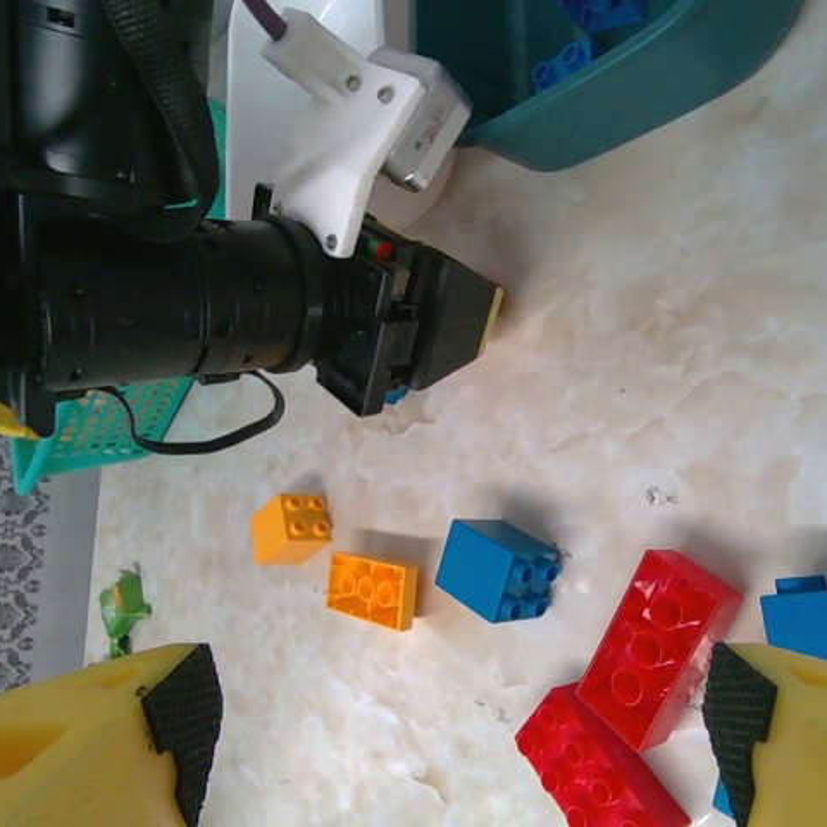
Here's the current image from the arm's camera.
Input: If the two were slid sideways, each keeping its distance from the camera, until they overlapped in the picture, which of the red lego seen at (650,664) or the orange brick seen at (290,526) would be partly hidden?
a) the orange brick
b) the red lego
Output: a)
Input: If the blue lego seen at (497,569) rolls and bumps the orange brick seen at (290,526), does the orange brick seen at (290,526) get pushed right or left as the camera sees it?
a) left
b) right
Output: a)
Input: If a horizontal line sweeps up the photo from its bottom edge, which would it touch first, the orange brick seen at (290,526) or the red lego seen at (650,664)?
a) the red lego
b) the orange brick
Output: a)
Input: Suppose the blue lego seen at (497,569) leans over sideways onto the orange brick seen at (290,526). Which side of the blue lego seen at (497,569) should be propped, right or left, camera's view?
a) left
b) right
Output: a)
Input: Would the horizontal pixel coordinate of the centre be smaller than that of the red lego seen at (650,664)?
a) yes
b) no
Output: a)
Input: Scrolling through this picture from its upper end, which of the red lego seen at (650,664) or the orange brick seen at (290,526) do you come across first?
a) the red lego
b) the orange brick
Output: b)
